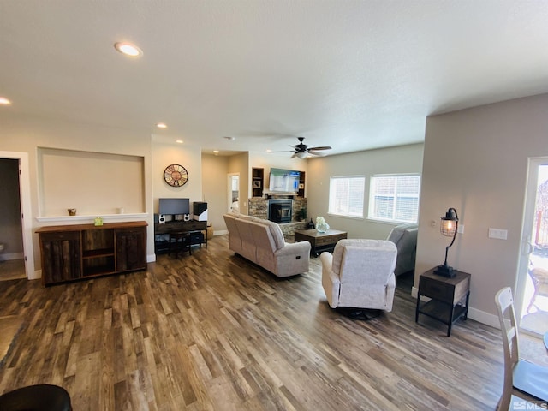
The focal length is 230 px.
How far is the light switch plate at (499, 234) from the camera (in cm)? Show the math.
Opposite edges: (488, 232), (507, 235)
Real span ≈ 24.1 cm
Apparent span = sqrt((507 - 488)^2 + (235 - 232)^2) = 19 px
Depth = focal length * real span / apparent span = 230 * 24.1 / 19 = 291.7 cm
